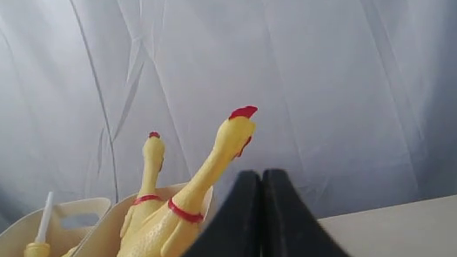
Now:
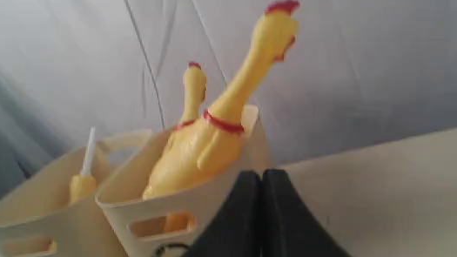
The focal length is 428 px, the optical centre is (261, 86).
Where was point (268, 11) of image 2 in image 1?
[231, 117]
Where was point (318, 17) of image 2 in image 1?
[270, 96]
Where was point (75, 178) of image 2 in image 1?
[30, 245]
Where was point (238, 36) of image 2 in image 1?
[197, 106]
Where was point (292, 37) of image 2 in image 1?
[249, 137]
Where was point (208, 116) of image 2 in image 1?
[172, 205]
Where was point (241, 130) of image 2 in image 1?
[200, 218]
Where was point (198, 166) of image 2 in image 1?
[162, 255]
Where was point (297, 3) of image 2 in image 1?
[255, 108]
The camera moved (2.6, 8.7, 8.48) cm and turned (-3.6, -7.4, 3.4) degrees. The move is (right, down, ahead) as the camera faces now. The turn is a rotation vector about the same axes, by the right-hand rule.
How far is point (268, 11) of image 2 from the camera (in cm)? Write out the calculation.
Match in image 1: (231, 117)
Lens distortion: small
Without the rotation = (231, 117) rotated by (3.6, 7.4, -3.4) degrees = (287, 90)
Parallax in y = 90 - 11 = 79 px
Pixels from centre = 90 - 86 = 4 px
Depth = (focal length × move down - pixels from centre × move ahead) / parallax = (428 × 8.7 - 4 × 8.48) / 79 = (3723.6 - 33.92) / 79 = 3689.68 / 79 = 46.7 cm
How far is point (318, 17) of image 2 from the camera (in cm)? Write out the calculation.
Match in image 1: (270, 96)
Lens distortion: small
Without the rotation = (270, 96) rotated by (3.6, 7.4, -3.4) degrees = (326, 67)
Parallax in y = 67 - 17 = 50 px
Pixels from centre = 67 - 86 = -19 px
Depth = (focal length × move down - pixels from centre × move ahead) / parallax = (428 × 8.7 - (-19) × 8.48) / 50 = (3723.6 - (-161.12)) / 50 = 3884.72 / 50 = 77.7 cm
